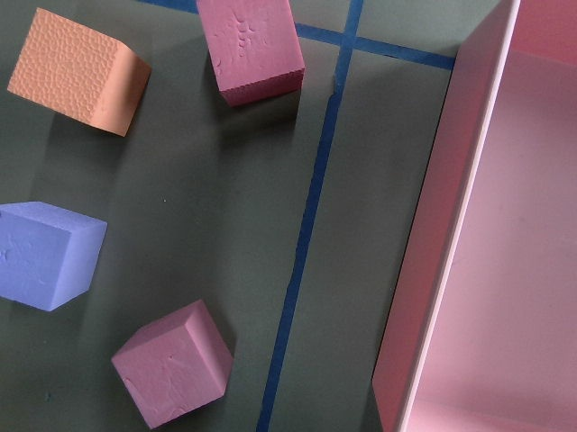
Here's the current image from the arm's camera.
Q: Point (562, 86) is how far from point (44, 94), in cm? No need to be exact. Digits only.
A: 39
Q: Please tell me whether point (489, 50) or point (56, 126) is farther from the camera.
A: point (56, 126)
Q: More than 16 cm between the camera and point (562, 86)? Return a boolean.
A: True
Q: Can you tell how far point (183, 363) is from the camera, in cm? No need to be exact. Digits only.
A: 29
Q: Estimate the distance from the camera to point (562, 94). (in cm) No need to be exact. Digits only.
A: 33
Q: How far back from the lens is point (44, 94), in cm? No need to be exact. Digits only.
A: 28
Q: Find the distance between point (396, 88) and the camera. (in cm) No need to be exact. Digits only.
A: 34
